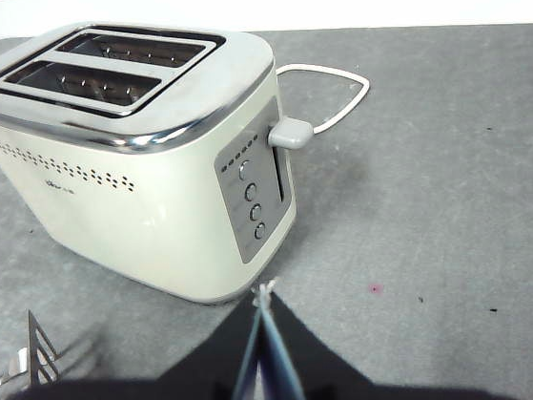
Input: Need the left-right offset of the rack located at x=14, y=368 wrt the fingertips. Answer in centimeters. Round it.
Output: Something like 21 centimeters to the left.
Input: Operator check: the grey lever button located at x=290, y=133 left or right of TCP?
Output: I'd say right.
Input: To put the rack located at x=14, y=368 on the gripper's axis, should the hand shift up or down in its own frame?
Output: It's down.
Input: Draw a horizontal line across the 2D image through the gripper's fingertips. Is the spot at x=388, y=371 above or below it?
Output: In the 2D image, the spot at x=388, y=371 is below the gripper's fingertips.
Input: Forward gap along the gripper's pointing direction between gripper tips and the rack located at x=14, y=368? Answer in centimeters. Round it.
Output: Roughly 17 centimeters.
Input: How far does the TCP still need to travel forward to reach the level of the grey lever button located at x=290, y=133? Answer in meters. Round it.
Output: About 0.20 meters along the axis.
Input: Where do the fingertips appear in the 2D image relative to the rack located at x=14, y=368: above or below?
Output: The fingertips appear above the rack located at x=14, y=368 in the 2D image.
